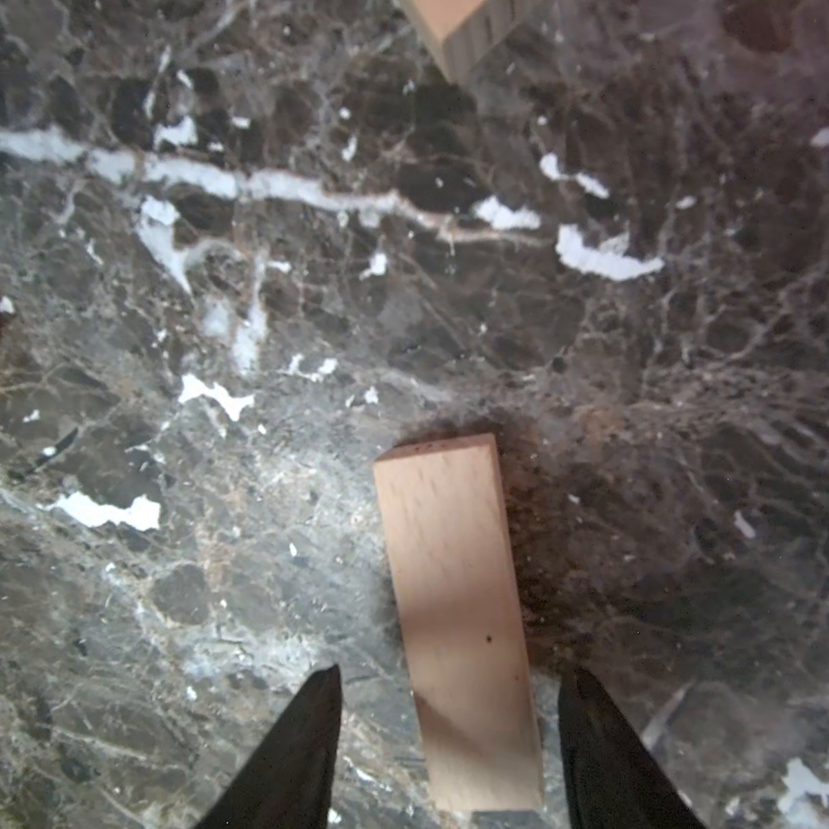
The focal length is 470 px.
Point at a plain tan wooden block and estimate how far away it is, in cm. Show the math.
Location: (440, 481)
Opposite edges: (402, 637), (521, 619)
Size in the image = sqrt((521 - 402)^2 + (637 - 619)^2) = 120 px
Physical size: about 2.5 cm
Depth = focal length * physical size / size in the image = 470 * 2.5 / 120 = 9.8 cm
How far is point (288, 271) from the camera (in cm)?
10.6
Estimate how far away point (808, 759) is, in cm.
10.3
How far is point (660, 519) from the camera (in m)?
0.101
